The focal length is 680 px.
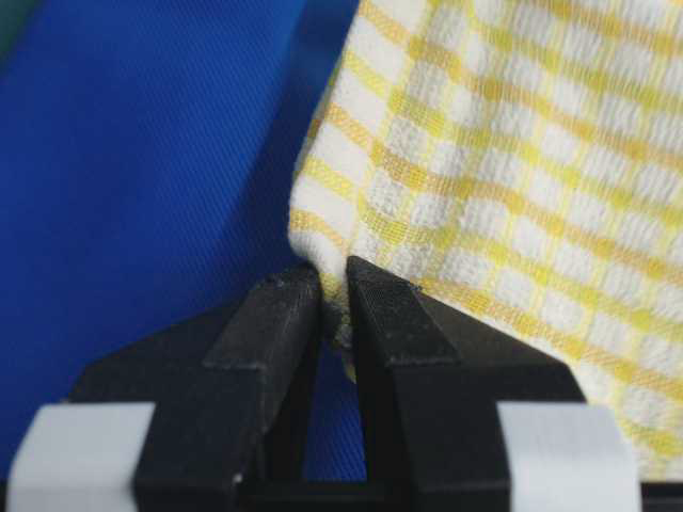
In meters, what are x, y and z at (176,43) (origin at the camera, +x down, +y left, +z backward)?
(-0.057, 0.042, -0.184)

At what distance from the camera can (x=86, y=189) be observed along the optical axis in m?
0.178

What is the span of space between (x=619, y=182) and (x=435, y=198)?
0.049 meters

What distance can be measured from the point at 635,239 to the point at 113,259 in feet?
0.442

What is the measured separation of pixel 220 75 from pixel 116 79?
0.094ft

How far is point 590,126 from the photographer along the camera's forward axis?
18.0 centimetres

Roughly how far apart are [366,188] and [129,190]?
0.062m

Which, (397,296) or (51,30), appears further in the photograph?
(51,30)

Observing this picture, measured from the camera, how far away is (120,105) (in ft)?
0.599

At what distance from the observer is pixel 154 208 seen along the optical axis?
0.176 m

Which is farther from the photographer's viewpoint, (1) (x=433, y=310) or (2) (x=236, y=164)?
(2) (x=236, y=164)

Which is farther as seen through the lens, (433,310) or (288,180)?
(288,180)

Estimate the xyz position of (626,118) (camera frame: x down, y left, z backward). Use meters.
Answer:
(-0.035, -0.079, -0.179)

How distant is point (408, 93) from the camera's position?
0.588ft

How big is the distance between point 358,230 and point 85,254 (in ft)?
0.230

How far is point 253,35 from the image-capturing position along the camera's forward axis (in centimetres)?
18.4

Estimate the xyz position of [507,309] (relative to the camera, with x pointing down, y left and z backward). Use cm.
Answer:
(1.5, -4.5, -17.0)

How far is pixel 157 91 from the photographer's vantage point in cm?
18.2

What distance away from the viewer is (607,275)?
0.575 feet

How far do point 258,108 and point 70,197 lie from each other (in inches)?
2.16

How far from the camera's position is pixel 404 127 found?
178 millimetres
